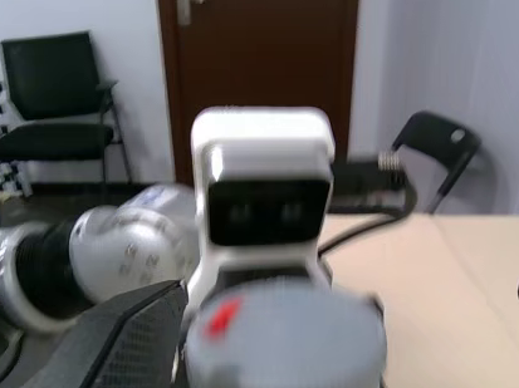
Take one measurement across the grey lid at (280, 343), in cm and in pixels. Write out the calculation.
Actual size ~ 4.5 cm
Edge pixels: (187, 353), (384, 332)
Apparent size = sqrt((384 - 187)**2 + (353 - 332)**2) = 198 px
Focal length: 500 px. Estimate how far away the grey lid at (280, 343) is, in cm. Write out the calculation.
Distance = focal length * actual size / apparent size = 500 * 4.5 / 198 = 11.4 cm
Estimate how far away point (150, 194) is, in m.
0.275
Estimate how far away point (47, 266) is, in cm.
26.6
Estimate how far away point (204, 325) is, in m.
0.113
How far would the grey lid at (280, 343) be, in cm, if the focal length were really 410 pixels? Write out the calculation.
Distance = focal length * actual size / apparent size = 410 * 4.5 / 198 = 9.3 cm
